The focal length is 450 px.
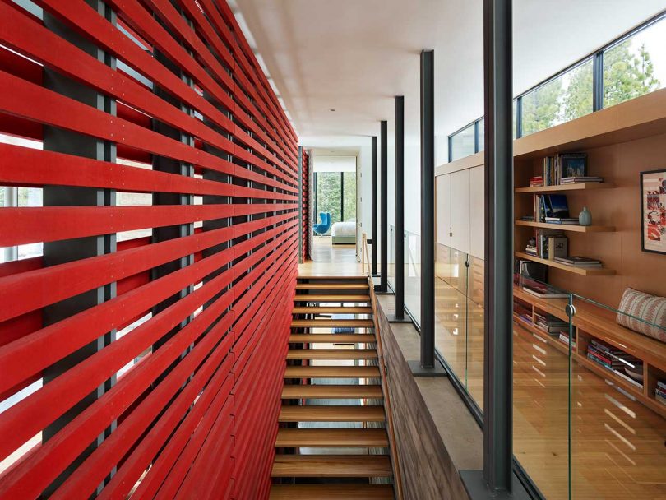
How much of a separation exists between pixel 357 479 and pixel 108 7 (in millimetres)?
6698

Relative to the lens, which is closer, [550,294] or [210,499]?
[550,294]

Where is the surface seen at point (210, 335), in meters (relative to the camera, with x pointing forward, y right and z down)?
(2.08, -0.57, 0.40)

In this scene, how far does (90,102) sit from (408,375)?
3.16 m

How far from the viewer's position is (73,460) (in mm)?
1047

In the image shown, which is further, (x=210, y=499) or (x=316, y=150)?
(x=316, y=150)

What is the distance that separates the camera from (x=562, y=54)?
392 cm

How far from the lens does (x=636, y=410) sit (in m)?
1.25

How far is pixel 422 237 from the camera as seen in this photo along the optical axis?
3.79 meters

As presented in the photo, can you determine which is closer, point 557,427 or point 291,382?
point 557,427

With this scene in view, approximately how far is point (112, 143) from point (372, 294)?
5.47 meters

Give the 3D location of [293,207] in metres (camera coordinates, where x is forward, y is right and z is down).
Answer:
(6.31, -0.56, -0.60)

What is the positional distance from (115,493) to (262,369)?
2.46 metres

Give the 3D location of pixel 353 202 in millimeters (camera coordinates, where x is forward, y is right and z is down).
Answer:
(17703, 829, -1869)

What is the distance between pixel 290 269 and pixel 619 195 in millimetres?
3857

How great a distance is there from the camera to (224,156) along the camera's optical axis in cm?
246

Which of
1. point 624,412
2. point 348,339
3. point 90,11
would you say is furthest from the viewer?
point 348,339

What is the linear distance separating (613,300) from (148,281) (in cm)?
412

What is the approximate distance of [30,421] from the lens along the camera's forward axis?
0.83 meters

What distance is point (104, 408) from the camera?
1113 mm

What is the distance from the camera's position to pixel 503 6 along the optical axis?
2.02 m

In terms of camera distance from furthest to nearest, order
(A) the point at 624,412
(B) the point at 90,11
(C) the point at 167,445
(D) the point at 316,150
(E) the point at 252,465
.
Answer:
1. (D) the point at 316,150
2. (E) the point at 252,465
3. (C) the point at 167,445
4. (A) the point at 624,412
5. (B) the point at 90,11

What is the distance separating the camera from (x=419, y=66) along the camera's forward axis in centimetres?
404
